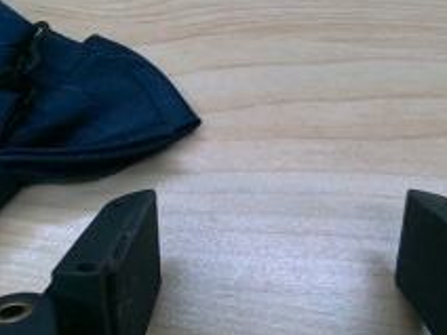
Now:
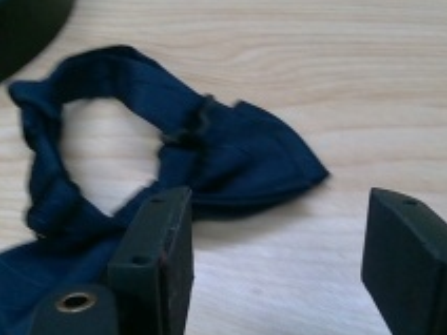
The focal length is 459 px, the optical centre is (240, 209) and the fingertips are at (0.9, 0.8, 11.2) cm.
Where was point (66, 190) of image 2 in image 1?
out of view
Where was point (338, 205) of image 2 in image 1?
[210, 158]
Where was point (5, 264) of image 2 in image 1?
out of view
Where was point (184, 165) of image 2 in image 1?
[2, 110]
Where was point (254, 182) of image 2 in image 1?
[102, 133]
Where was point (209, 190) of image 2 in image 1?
[42, 144]
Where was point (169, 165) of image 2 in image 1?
out of view
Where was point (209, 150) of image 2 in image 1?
[39, 92]
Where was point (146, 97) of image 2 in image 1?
out of view
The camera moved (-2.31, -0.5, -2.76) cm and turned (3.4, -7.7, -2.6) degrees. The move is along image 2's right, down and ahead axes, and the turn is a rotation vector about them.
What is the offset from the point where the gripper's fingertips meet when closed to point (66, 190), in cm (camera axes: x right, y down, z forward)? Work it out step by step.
Same point in image 1: out of view, so can't triangulate
Depth ≈ 13.0 cm
Right of the camera = (x - centre x) · depth / focal length = (66 - 240) · 13.0 / 459 = -4.9 cm
Down from the camera = (y - centre y) · depth / focal length = (190 - 209) · 13.0 / 459 = -0.5 cm
From the fingertips = (right, down, depth) - fingertips = (-4.9, -0.5, 13.0) - (0.9, 0.8, 11.2) = (-5.8, -1.3, 1.8) cm
Between the fingers? no
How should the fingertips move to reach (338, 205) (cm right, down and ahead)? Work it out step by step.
Same point in image 1: (210, 158)
Lens distortion: small
Corrected for the turn = (210, 158) rotated by (-3.4, 7.7, 2.6) degrees = (273, 186)
Parallax in x = 273 - 338 = -65 px
Pixels from centre = 273 - 240 = 33 px
Depth = (focal length · move right - pixels from centre · move ahead) / parallax = (459 · (-2.31) - 33 · (-2.76)) / (-65) = (-1060.29 - (-91.08)) / (-65) = -969.21 / (-65) = 14.9 cm
Right of the camera = (x - centre x) · depth / focal length = (338 - 240) · 14.9 / 459 = 3.2 cm
Down from the camera = (y - centre y) · depth / focal length = (205 - 209) · 14.9 / 459 = -0.1 cm
From the fingertips = (right, down, depth) - fingertips = (3.2, -0.1, 14.9) - (0.9, 0.8, 11.2) = (2.3, -0.9, 3.7) cm
Between the fingers? no
